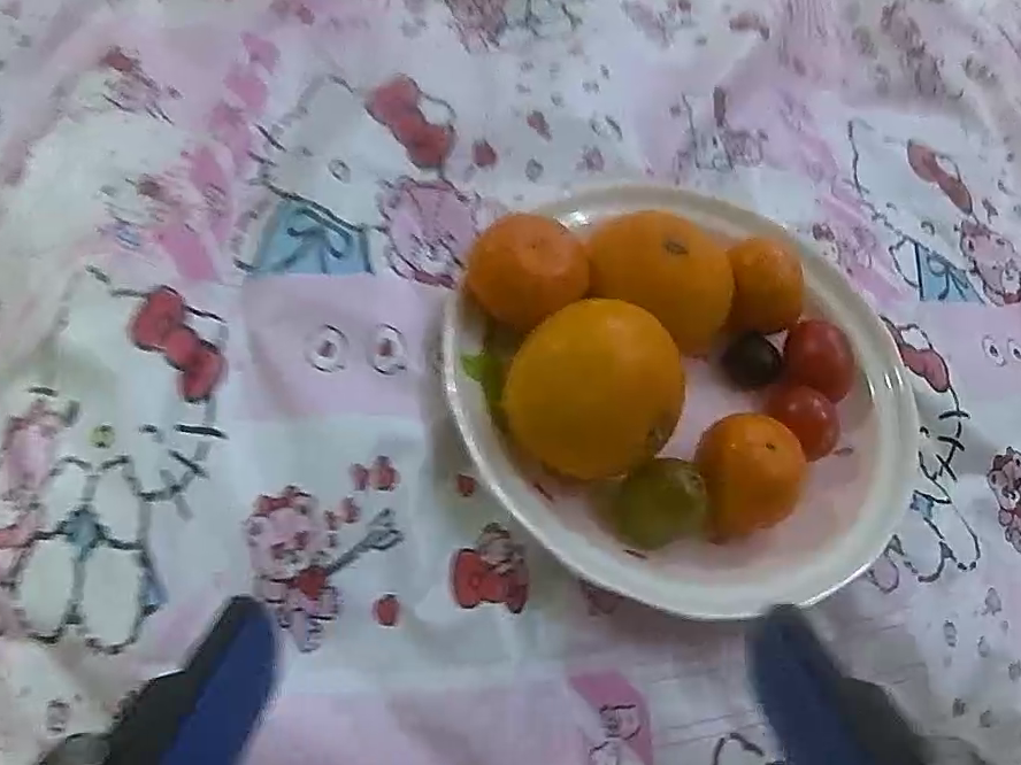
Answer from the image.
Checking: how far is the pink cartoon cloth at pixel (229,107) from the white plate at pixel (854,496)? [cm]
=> 32.9 cm or so.
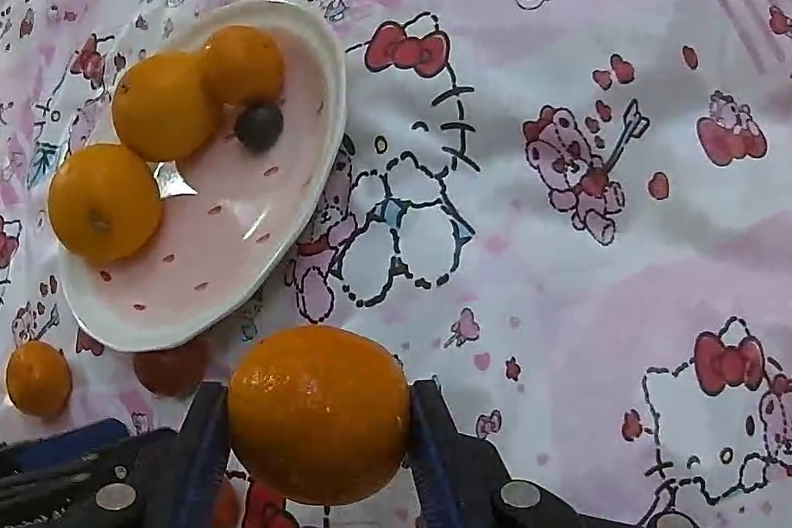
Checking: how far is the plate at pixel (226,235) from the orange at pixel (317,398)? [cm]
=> 16.5 cm or so.
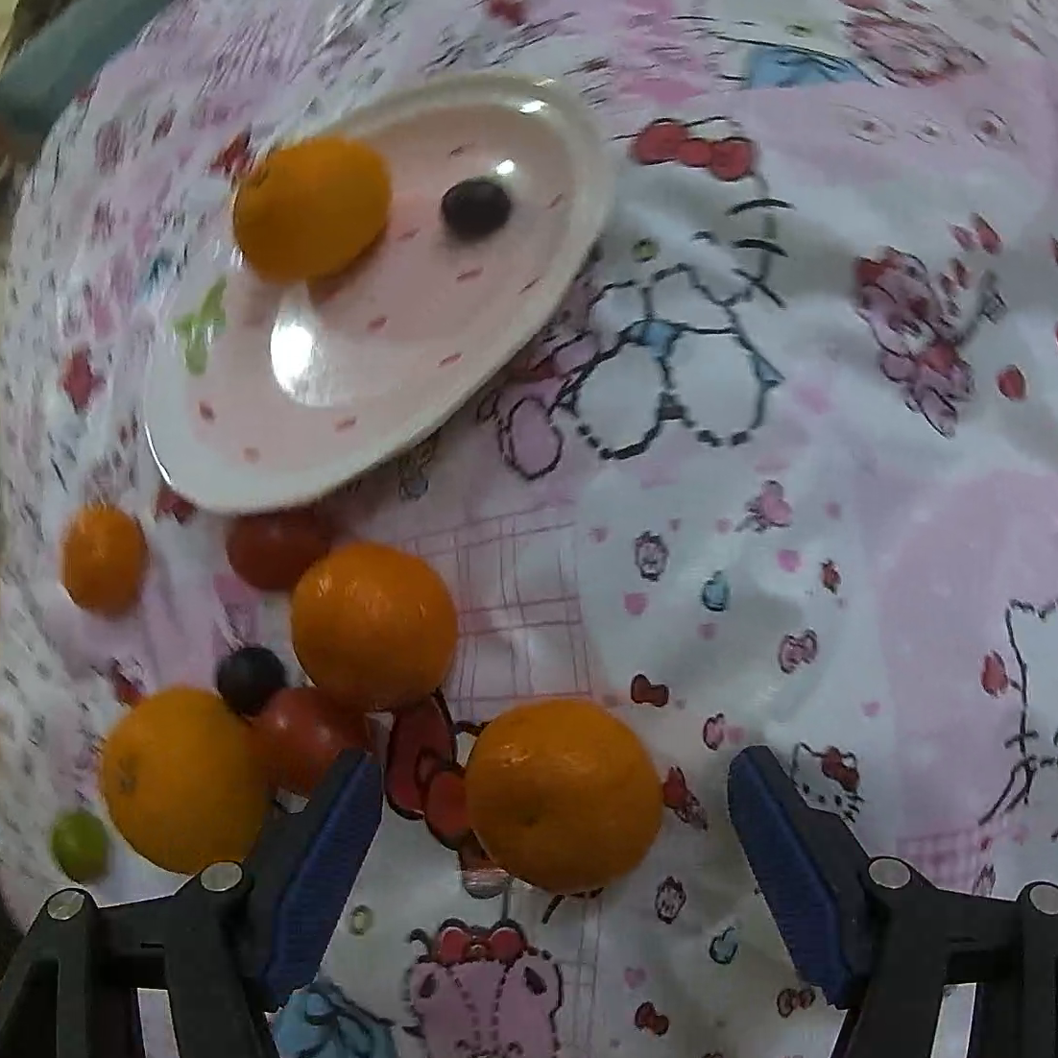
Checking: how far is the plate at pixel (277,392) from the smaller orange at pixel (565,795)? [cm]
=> 18.0 cm or so.
